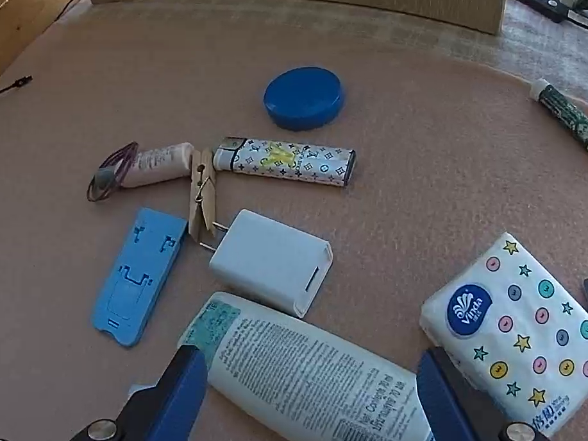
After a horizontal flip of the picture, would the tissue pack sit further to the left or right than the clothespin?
Left
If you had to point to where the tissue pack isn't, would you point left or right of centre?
Left
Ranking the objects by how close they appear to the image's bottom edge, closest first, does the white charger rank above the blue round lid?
Yes
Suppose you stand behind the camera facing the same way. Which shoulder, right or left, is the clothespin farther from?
Right
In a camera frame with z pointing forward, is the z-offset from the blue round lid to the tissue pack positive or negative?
Negative
